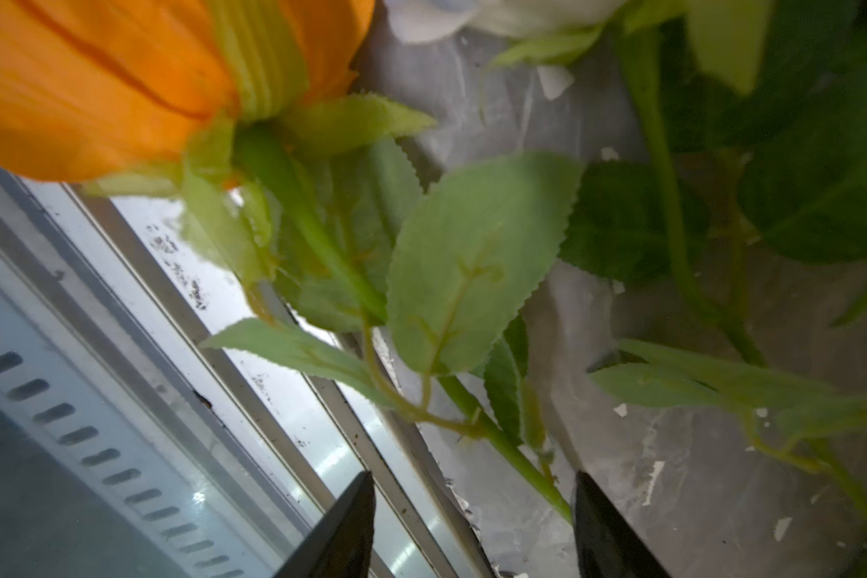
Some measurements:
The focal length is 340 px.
As seen by the hand camera, should the hand move up or down to line up on the orange-yellow tulip at [100, 77]? up
The orange-yellow tulip at [100, 77] on the left side of the tool? Yes
How far off are the gripper fingertips from the green stem at [262, 157] (millimeters)? A rough figure will do. Leave out the unit. 92
